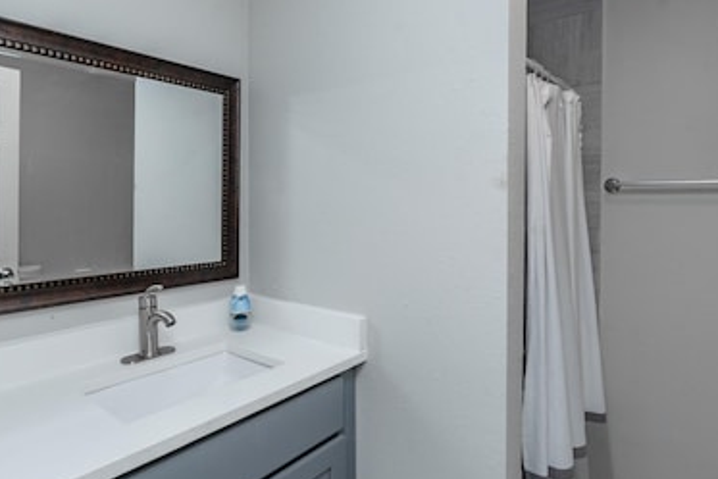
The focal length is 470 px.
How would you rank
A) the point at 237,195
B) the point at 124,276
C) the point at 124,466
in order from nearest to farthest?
the point at 124,466 → the point at 124,276 → the point at 237,195

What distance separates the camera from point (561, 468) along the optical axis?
1.45 metres

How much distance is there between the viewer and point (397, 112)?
53.7 inches

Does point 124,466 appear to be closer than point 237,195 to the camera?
Yes

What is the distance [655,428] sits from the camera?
193 centimetres

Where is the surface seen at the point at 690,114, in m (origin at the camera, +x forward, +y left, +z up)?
(1.84, -1.23, 0.47)

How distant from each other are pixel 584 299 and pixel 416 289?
798 millimetres

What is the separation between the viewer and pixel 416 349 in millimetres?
1363

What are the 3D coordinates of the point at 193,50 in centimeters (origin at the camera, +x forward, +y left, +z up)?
(161, 58, 66)

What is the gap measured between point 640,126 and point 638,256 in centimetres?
52

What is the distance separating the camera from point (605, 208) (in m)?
2.02

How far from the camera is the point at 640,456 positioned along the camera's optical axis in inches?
77.4

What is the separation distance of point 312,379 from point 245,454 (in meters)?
0.26

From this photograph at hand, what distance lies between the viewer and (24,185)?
1.19 meters

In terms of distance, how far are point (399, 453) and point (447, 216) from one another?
712 millimetres

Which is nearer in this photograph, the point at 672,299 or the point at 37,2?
the point at 37,2

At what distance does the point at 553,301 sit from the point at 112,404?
129 cm

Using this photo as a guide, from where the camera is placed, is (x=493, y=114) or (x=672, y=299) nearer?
(x=493, y=114)

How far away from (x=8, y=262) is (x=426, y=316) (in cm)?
112

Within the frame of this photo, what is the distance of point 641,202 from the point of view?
1.94m

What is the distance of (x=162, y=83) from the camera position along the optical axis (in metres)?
1.50

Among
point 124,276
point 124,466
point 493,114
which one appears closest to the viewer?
point 124,466

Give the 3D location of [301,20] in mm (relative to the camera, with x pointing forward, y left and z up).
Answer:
(1591, 202, 747)
